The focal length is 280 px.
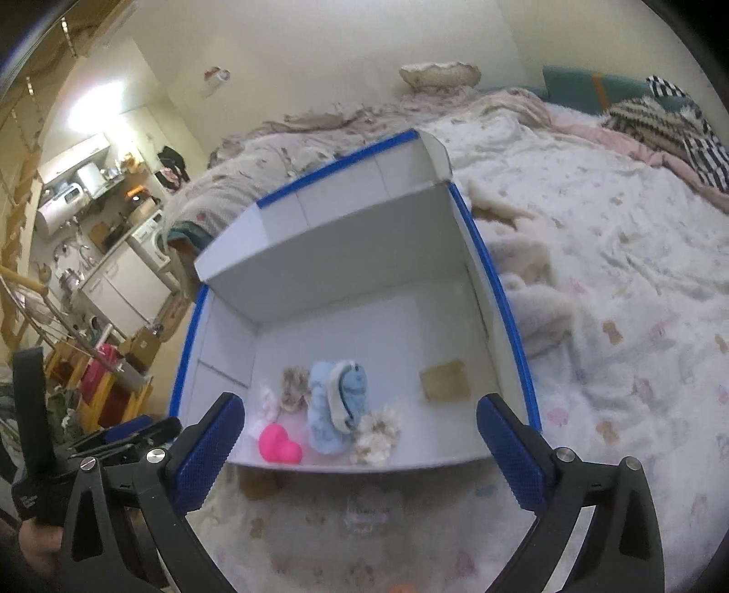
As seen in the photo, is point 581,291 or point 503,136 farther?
point 503,136

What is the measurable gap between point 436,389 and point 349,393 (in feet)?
0.265

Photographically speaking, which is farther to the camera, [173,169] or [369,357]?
[173,169]

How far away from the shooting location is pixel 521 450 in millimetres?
70

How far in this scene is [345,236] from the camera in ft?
0.961

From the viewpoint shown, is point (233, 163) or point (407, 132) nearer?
point (407, 132)

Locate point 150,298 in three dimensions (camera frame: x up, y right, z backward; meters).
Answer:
(0.184, -2.058, -2.154)

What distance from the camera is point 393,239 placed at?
0.965ft

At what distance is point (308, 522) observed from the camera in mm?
225

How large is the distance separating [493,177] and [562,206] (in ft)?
0.716

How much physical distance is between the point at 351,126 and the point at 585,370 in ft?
4.890

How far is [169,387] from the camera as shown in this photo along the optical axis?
55.32 inches

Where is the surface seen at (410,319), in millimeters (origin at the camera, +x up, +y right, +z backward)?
(-2, 56, -320)

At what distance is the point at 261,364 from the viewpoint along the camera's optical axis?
0.387 meters

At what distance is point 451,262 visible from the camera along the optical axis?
319 millimetres

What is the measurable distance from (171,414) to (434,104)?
155.5 cm

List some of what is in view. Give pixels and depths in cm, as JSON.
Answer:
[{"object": "fluffy cream blanket", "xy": [528, 273], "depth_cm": 27.3}, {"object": "pink heart-shaped toy", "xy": [279, 445], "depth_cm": 27.0}, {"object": "cream scrunchie", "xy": [375, 433], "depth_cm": 24.8}, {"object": "blue plush", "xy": [335, 405], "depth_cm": 24.1}, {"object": "beige scrunchie", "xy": [295, 386], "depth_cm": 31.9}]

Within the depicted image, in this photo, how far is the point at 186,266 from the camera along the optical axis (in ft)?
2.148
